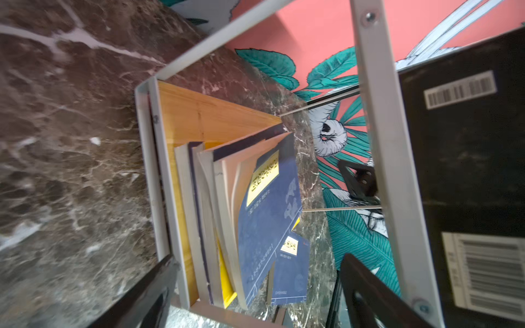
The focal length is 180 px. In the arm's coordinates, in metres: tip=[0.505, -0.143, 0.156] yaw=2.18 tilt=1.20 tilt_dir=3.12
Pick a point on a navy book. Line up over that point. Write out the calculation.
Navy book: at (270, 210)
Where the gripper would land: (127, 255)
Error right in the picture ≈ 0.106 m
Error up in the picture ≈ 0.040 m
Picture right, in the arm's axes = (cos(yaw), sin(yaw)) = (cos(2.18), sin(2.18)) = (-0.572, 0.820)
Picture up, in the arm's axes = (-sin(yaw), cos(yaw)) = (-0.820, -0.572)
Move = error right * picture right + error up * picture up = 0.106 * (-0.572, 0.820) + 0.040 * (-0.820, -0.572) = (-0.093, 0.064) m
New position = tip + move = (0.505, -0.143) + (-0.093, 0.064) = (0.412, -0.079) m
Distance to move = sqrt((-0.093)^2 + 0.064^2) = 0.113 m
Lined up already (within 0.02 m)? 0.113 >= 0.02, so no
